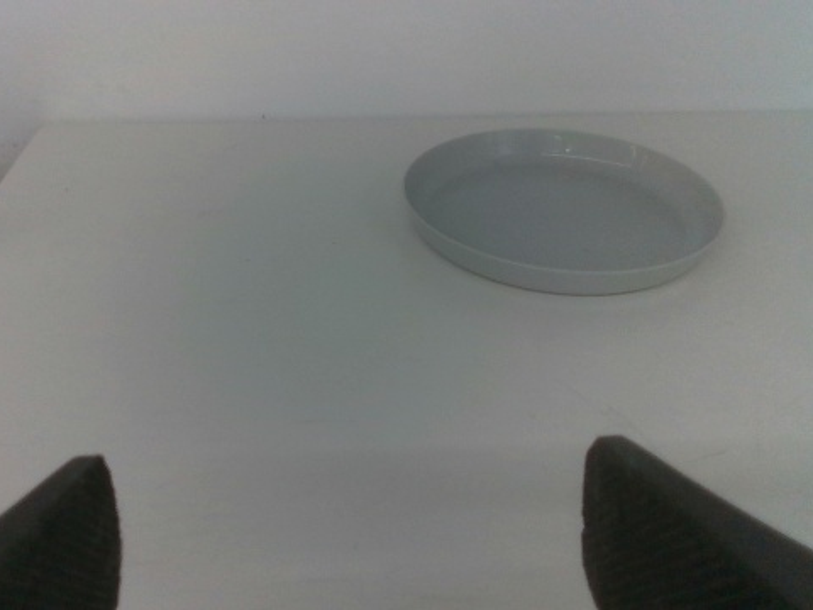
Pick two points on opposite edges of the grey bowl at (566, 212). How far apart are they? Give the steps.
Physical span ≈ 18.3 cm
Edge pixels: (407, 196), (720, 228)
Span in pixels = √((720 − 407)² + (228 − 196)²) = 315 px
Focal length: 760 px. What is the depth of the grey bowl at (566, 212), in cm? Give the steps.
Depth = focal length × physical span ÷ span in pixels = 760 × 18.3 ÷ 315 = 44.2 cm
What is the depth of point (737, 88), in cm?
60.6
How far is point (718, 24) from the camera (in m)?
0.578
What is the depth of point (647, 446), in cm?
31.4
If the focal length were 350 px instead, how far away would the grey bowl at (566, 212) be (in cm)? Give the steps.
Depth = focal length × physical span ÷ span in pixels = 350 × 18.3 ÷ 315 = 20.3 cm
